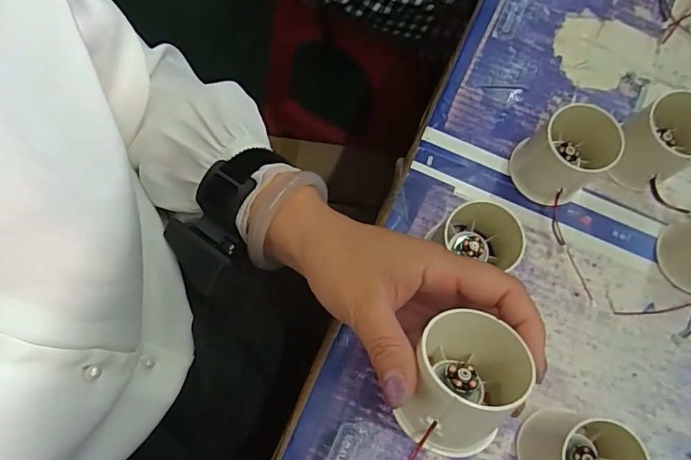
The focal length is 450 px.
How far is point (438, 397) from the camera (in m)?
0.196
